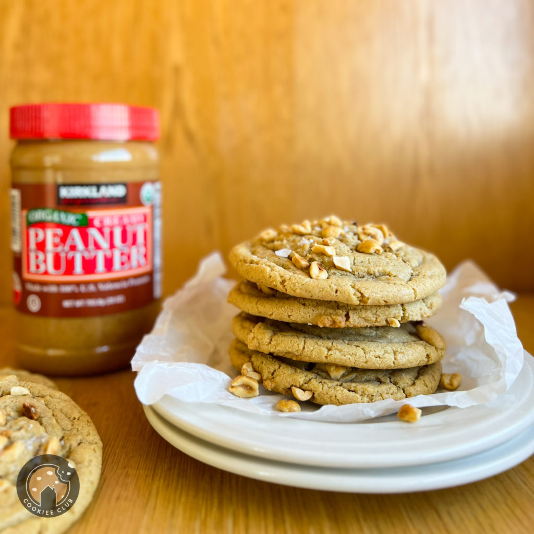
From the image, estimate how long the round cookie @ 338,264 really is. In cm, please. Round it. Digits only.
11
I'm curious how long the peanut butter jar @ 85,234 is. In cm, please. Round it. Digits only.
16
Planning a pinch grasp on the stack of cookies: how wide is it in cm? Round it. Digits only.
11
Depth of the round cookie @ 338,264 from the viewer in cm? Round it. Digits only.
45
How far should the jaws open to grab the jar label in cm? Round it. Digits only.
9
